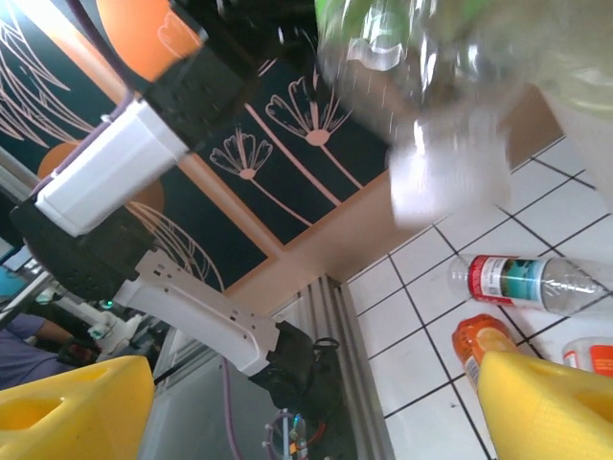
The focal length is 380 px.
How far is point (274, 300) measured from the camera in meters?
0.853

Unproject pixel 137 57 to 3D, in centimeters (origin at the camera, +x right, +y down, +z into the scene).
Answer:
(-28.0, -29.2, 62.3)

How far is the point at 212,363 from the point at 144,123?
28.28 inches

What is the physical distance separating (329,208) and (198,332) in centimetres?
39.6

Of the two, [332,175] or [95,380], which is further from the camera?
[332,175]

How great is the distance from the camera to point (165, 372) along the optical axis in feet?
3.305

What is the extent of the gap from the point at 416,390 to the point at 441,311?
0.398ft

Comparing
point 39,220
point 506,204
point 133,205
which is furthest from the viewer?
point 133,205

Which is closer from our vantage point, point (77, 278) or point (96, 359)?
point (77, 278)

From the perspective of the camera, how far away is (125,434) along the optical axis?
82mm

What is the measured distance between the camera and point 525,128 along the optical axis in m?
0.700

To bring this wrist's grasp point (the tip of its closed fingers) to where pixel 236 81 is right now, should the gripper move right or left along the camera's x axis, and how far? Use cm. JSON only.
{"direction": "left", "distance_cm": 5.0}

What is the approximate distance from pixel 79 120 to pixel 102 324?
91.6cm

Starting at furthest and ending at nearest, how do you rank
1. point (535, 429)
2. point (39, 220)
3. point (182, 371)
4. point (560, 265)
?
point (182, 371), point (560, 265), point (39, 220), point (535, 429)

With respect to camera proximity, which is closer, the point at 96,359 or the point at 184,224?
the point at 184,224

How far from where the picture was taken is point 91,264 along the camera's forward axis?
38.0cm

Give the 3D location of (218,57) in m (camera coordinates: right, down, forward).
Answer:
(-0.058, -0.117, 0.249)

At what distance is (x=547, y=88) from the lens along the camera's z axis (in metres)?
0.330

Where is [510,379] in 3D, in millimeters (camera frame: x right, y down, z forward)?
(43, 31, 79)

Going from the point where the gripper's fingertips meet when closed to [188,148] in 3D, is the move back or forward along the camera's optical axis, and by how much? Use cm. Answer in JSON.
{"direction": "forward", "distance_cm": 20.4}

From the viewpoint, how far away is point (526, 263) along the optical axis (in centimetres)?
43.0

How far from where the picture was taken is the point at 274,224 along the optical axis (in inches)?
30.30

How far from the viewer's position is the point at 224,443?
25.81 inches

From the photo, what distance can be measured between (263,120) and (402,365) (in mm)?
466

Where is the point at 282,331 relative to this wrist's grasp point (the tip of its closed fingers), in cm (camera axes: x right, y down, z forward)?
(-3.4, 9.5, 41.2)

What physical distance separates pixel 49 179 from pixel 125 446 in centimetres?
35.2

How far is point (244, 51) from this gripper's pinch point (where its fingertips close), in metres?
0.245
